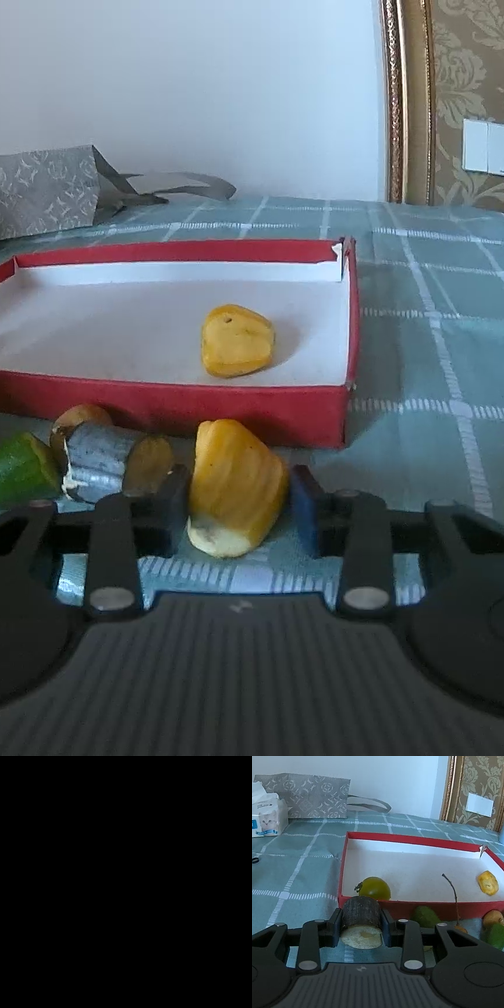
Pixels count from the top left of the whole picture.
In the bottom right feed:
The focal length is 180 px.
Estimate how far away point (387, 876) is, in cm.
26.5
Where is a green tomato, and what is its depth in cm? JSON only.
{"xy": [375, 888], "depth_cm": 19.3}
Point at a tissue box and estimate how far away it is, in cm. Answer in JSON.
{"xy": [258, 821], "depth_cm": 34.3}
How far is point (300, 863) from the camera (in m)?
0.282
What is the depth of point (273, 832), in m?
0.368
